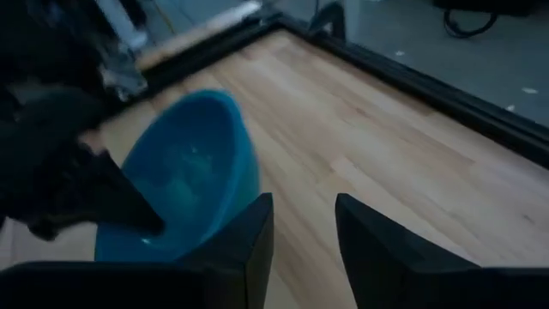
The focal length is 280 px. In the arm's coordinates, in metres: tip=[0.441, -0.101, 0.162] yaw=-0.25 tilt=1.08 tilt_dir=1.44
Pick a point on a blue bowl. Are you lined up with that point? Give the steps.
Blue bowl: at (190, 166)
Spot straight below the gripper: (330, 305)
Gap right in the picture ≈ -0.113 m
Gap up in the picture ≈ 0.104 m
Picture right, in the arm's axes = (cos(yaw), sin(yaw)) = (cos(-0.25), sin(-0.25)) = (0.969, -0.247)
Picture up, in the arm's axes = (-sin(yaw), cos(yaw)) = (0.247, 0.969)
Move = gap right · picture right + gap up · picture up = -0.113 · (0.969, -0.247) + 0.104 · (0.247, 0.969) = (-0.084, 0.129) m
Goal = tip + move = (0.441, -0.101) + (-0.084, 0.129) = (0.357, 0.028) m
Distance to move = √((-0.084)² + 0.129²) = 0.154 m
Lined up (within 0.02 m)? 0.154 ≥ 0.02, so no
